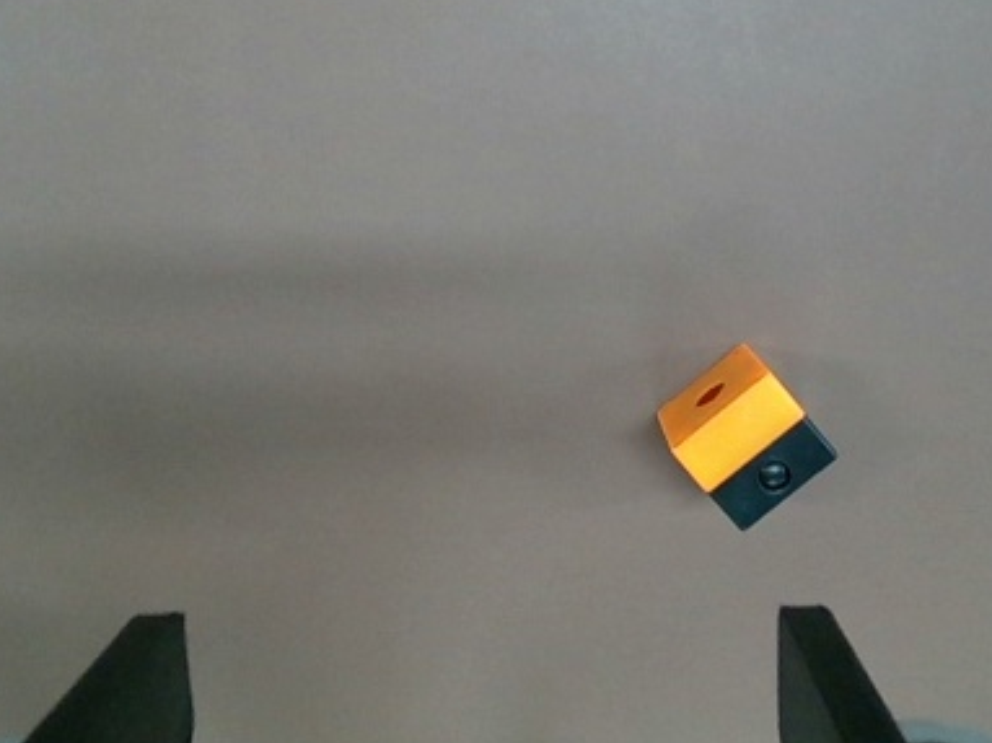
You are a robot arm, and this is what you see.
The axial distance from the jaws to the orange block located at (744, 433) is 15.3 in.
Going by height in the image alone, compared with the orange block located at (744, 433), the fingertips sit lower.
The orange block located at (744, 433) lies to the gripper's right.
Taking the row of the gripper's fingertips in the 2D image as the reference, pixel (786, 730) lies below it.
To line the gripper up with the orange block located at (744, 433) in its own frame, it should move 4.9 in right and 3.3 in down.
